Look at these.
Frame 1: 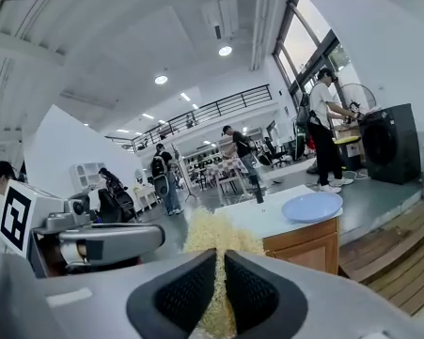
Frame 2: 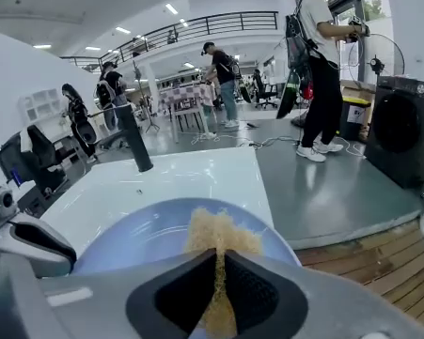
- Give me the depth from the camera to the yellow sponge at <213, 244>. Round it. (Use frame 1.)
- 0.1m
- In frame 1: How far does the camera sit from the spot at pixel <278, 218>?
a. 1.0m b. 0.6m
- b. 0.6m
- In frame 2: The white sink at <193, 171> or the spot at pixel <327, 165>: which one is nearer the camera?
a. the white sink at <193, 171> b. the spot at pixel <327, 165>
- a. the white sink at <193, 171>
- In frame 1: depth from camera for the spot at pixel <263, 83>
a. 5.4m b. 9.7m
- a. 5.4m
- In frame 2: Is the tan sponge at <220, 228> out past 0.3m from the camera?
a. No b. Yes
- a. No
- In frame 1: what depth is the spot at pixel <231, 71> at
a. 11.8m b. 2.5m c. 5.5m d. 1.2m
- c. 5.5m
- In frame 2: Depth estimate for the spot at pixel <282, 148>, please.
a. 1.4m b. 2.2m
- a. 1.4m
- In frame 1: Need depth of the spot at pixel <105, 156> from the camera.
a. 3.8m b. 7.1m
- a. 3.8m
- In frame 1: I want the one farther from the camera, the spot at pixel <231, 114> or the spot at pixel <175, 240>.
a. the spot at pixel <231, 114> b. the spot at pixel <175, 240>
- a. the spot at pixel <231, 114>
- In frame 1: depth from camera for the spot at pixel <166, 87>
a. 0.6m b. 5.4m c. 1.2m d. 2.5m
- b. 5.4m
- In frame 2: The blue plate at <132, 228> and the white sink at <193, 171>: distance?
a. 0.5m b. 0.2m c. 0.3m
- b. 0.2m
